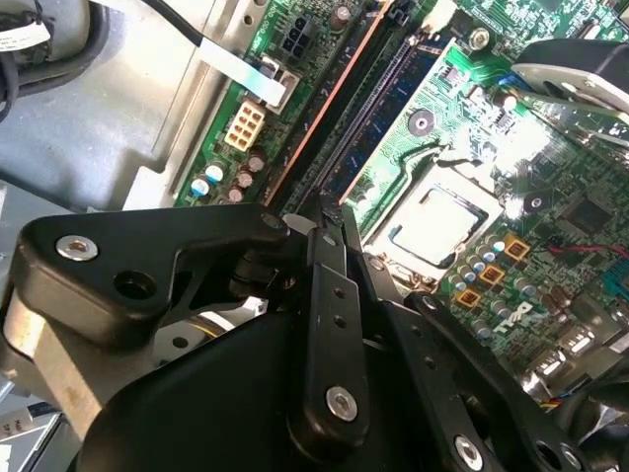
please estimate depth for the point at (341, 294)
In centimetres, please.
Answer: 9.5 cm
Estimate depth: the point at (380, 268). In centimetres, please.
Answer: 13.0 cm
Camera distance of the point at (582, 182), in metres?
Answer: 0.192 m
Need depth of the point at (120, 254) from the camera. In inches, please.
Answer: 2.9 in
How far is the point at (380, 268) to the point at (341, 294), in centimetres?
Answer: 3.9 cm
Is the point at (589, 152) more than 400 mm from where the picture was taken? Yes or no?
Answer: no
